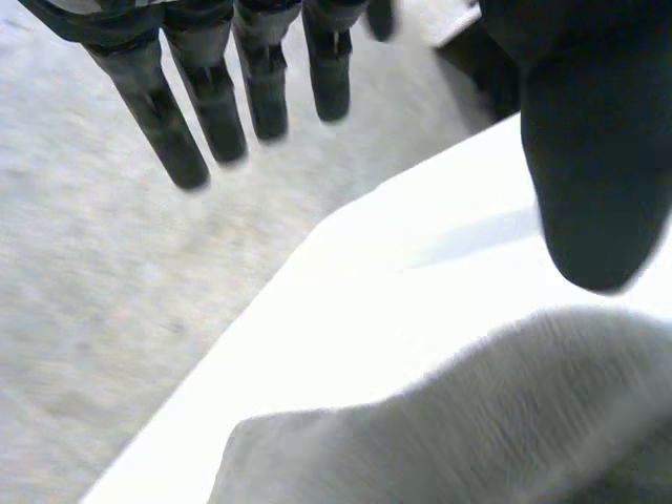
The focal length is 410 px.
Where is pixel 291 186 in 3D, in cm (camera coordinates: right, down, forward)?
(-10.3, -15.7, 93.4)

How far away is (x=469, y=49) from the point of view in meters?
1.61

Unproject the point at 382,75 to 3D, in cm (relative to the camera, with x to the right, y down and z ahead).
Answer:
(14.4, -56.9, 129.3)

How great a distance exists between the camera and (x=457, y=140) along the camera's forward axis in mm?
1520

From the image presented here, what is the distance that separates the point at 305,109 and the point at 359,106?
0.22 metres

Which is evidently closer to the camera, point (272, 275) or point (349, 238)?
point (349, 238)

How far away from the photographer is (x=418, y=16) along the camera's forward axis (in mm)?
1545

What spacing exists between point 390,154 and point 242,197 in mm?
543

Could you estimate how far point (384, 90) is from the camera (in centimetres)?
128.0

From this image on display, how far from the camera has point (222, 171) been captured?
2.706 feet

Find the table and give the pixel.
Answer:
(400, 285)

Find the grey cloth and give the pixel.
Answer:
[471,419]

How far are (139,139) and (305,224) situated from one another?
372 mm

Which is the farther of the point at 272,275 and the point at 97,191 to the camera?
the point at 272,275

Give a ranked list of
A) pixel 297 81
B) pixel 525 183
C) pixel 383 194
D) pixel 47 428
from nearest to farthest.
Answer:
pixel 525 183 → pixel 47 428 → pixel 383 194 → pixel 297 81

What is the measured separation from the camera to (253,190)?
864 mm

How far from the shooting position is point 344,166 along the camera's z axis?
3.512ft

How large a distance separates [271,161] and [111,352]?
50.1 centimetres

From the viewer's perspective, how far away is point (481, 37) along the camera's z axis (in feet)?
5.17
